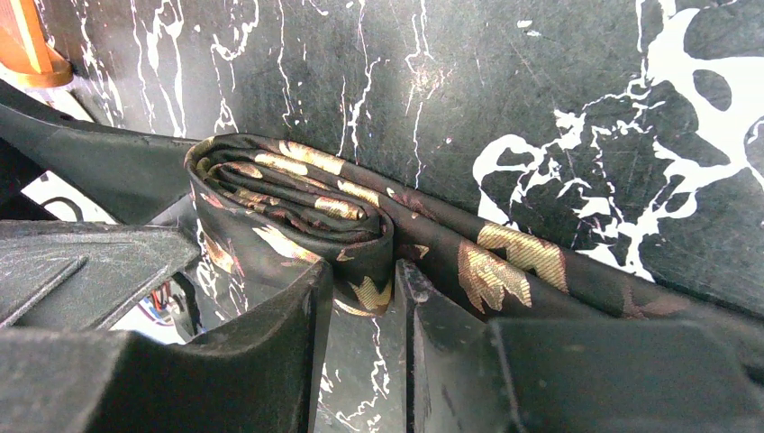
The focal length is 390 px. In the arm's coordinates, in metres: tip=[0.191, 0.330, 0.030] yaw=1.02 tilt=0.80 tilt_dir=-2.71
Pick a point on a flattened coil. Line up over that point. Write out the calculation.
Flattened coil: pixel (288, 194)
Going straight down, the gripper lands at: (362, 266)
Offset right in the picture ≈ -0.031 m
Offset up in the picture ≈ 0.024 m
Picture right, in the arm's axes = (cos(yaw), sin(yaw)) = (cos(1.02), sin(1.02)) = (0.523, 0.852)
Picture up, in the arm's axes = (-sin(yaw), cos(yaw)) = (-0.852, 0.523)
Move = offset right * picture right + offset up * picture up = -0.031 * (0.523, 0.852) + 0.024 * (-0.852, 0.523) = (-0.037, -0.014) m
Target = tip + move = (0.191, 0.330) + (-0.037, -0.014) = (0.154, 0.316) m
Length of the move = sqrt((-0.037)^2 + (-0.014)^2) = 0.040 m
Lined up already (within 0.02 m)? 0.040 >= 0.02, so no
